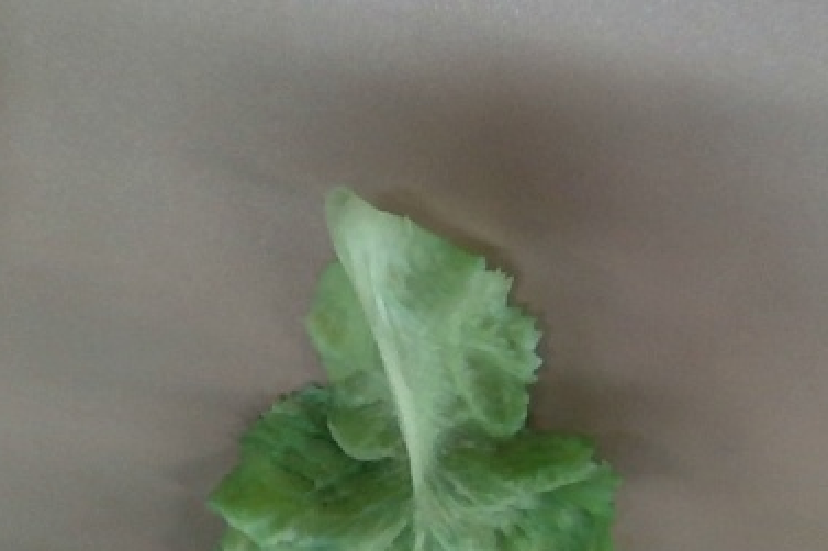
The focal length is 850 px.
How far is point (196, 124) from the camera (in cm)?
21.9
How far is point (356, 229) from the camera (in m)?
0.192
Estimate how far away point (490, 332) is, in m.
0.222
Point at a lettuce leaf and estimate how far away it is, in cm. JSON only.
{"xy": [411, 541], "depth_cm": 24.4}
